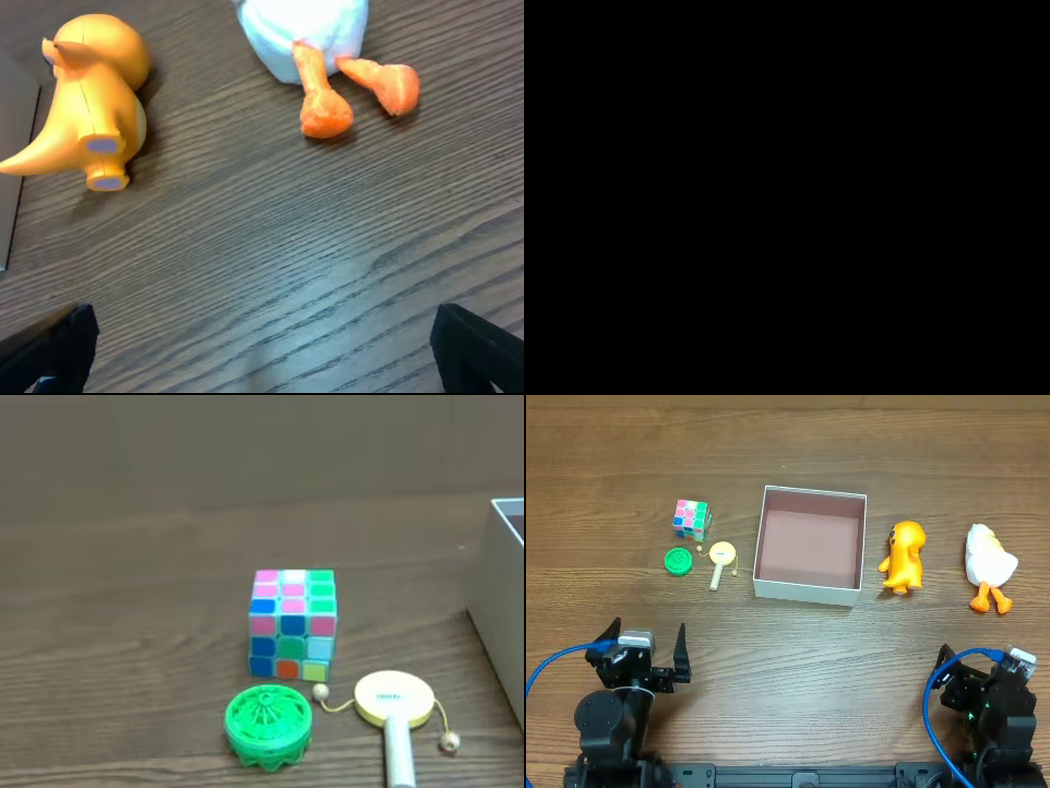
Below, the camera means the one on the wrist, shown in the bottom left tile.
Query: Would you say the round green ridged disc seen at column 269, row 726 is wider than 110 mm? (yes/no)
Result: no
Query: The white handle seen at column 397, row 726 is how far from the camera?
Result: around 304 mm
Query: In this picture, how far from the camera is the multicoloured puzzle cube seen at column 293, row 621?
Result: around 326 mm
